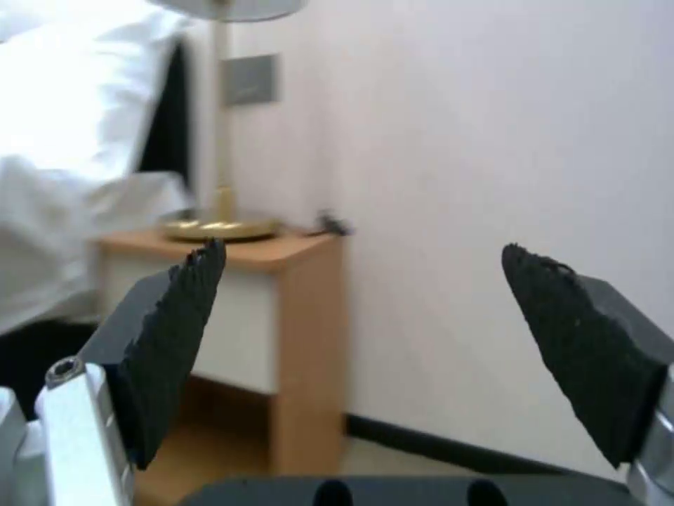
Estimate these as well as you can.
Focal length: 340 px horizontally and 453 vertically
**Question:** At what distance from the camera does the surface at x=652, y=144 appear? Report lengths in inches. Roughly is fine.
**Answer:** 26in

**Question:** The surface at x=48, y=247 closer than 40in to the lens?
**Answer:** yes

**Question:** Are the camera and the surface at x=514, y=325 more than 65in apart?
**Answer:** no

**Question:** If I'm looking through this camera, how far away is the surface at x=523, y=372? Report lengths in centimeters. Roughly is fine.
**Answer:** 77cm

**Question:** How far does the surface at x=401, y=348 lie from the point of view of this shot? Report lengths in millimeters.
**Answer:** 862mm

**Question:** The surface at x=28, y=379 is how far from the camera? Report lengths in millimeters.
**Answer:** 612mm

